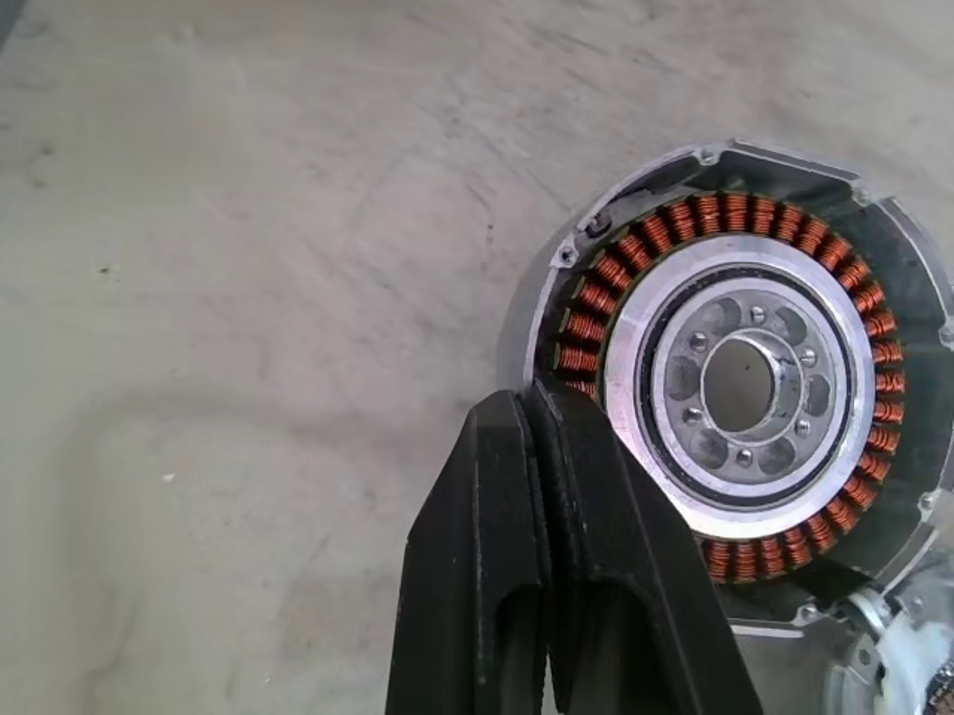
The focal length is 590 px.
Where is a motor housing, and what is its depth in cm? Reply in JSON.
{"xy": [746, 383], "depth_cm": 11.7}
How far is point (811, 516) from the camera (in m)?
0.11
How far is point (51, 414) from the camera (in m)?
0.12
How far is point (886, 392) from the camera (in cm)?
11.9
